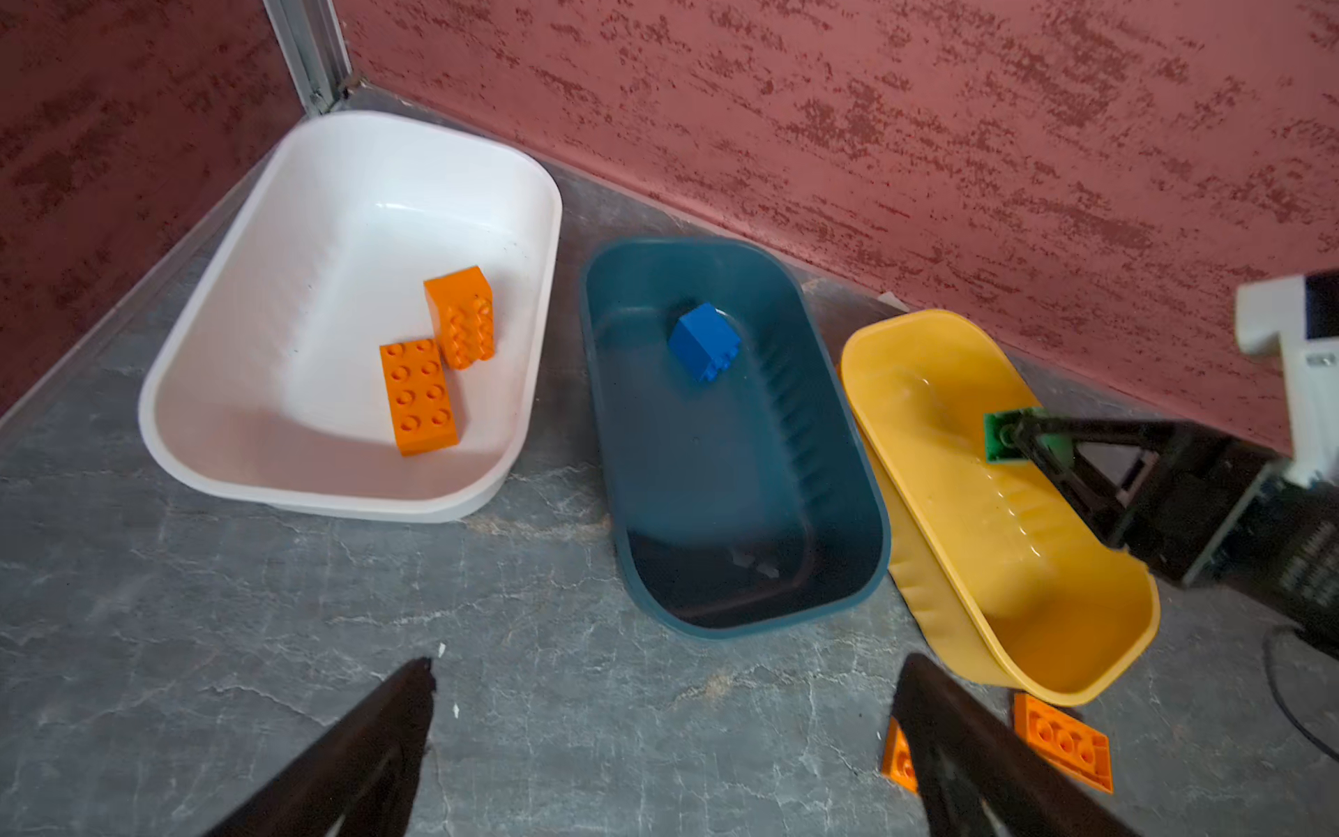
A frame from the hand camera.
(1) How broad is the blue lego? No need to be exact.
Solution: ~4cm
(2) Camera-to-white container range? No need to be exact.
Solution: ~35cm
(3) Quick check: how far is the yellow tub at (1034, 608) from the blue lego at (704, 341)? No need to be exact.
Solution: ~31cm
